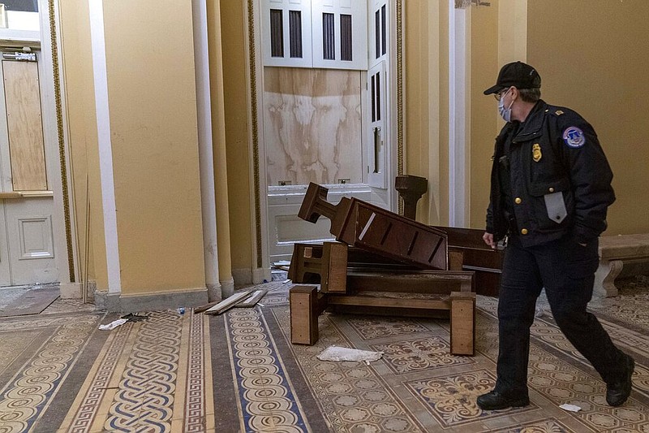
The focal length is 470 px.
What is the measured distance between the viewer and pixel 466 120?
4.76 m

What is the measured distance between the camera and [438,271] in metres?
3.43

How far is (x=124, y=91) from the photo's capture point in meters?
3.88

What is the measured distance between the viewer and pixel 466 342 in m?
2.87

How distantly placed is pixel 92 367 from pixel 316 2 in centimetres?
488

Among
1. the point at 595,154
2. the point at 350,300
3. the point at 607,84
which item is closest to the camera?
the point at 595,154

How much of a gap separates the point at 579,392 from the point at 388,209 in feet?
11.6

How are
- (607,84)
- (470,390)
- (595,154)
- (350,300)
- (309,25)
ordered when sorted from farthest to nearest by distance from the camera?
1. (309,25)
2. (607,84)
3. (350,300)
4. (470,390)
5. (595,154)

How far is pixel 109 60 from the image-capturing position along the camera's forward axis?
383 centimetres

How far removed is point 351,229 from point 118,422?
6.06ft

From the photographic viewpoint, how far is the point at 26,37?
15.4 feet

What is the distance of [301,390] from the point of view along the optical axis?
8.11ft

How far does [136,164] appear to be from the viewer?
3934 mm

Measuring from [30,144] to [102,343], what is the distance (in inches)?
106

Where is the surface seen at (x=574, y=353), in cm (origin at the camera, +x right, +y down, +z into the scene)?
(152, 83, 287)

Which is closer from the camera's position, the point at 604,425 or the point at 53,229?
the point at 604,425

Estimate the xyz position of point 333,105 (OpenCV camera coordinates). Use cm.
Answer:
(12, -146, 620)

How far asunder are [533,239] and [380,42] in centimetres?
434

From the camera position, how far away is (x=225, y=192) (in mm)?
4367

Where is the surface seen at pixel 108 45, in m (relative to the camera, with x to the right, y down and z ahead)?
(-1.75, -1.39, 3.82)

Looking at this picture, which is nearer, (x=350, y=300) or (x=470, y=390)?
(x=470, y=390)

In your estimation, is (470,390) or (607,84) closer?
(470,390)

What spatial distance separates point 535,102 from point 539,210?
0.51 meters
